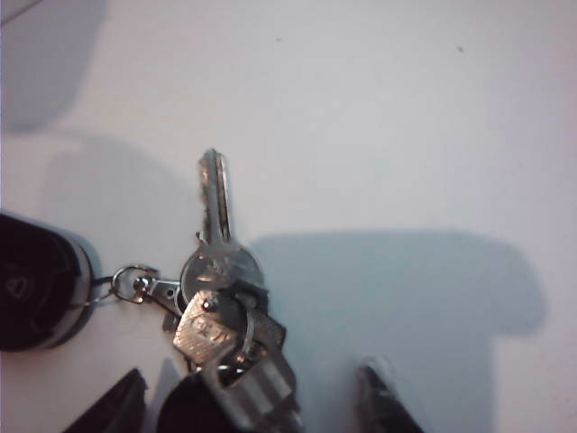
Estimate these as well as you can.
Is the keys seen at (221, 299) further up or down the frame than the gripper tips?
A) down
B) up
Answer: B)
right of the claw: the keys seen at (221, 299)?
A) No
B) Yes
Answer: A)
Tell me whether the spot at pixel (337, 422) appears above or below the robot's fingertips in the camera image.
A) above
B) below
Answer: B)
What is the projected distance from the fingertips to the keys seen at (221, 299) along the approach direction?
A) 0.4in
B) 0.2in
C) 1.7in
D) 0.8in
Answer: D)
